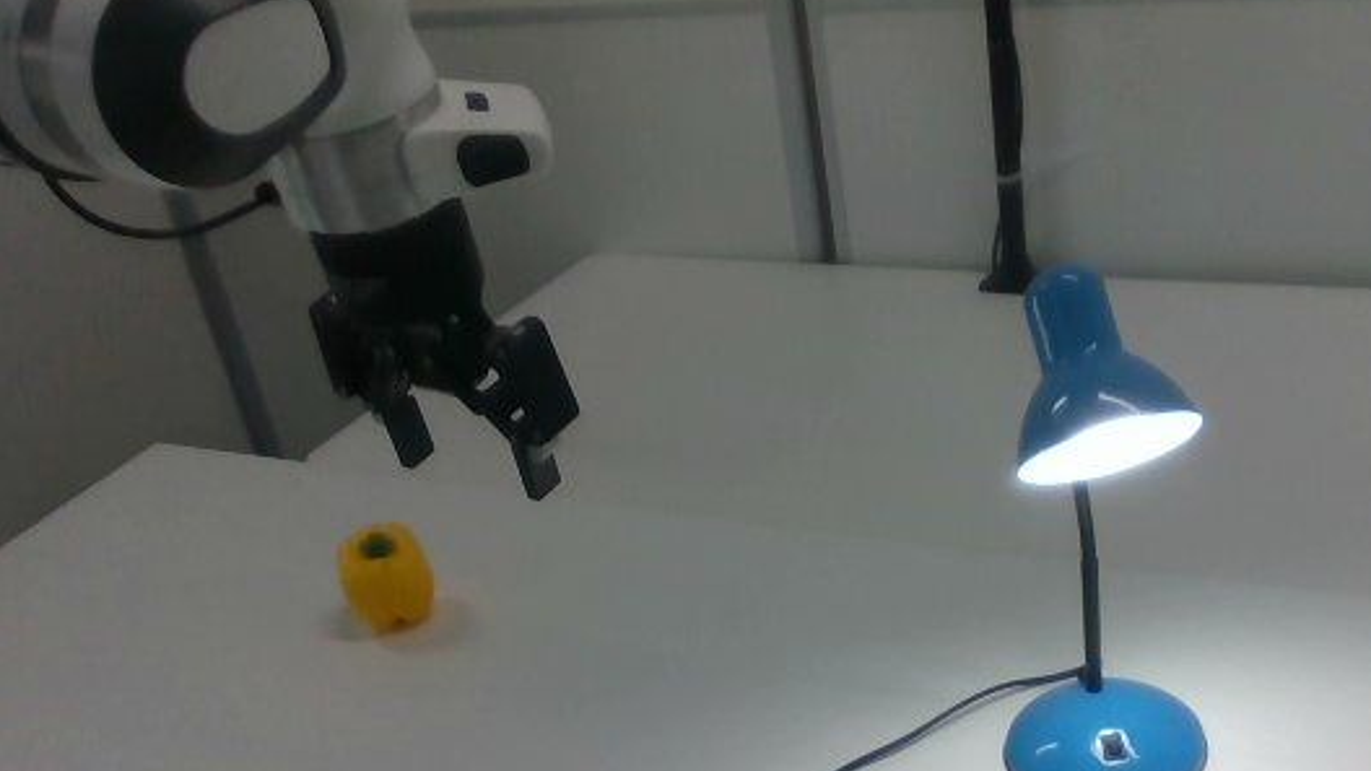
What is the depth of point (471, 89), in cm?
76.4
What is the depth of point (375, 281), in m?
0.757
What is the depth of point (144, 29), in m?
0.598
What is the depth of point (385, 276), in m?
0.755
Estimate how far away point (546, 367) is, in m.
0.796
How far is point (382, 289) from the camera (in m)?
0.759
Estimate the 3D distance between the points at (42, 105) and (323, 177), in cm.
12.4
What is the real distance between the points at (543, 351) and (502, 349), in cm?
2.5
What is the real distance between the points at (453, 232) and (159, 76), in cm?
18.0
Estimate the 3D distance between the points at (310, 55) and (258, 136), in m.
0.042
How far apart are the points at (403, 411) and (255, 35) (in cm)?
27.7
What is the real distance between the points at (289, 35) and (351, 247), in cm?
12.9
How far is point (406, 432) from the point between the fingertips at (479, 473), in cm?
4.8
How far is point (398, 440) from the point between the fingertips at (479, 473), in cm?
4.9
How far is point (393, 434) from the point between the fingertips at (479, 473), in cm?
5.2
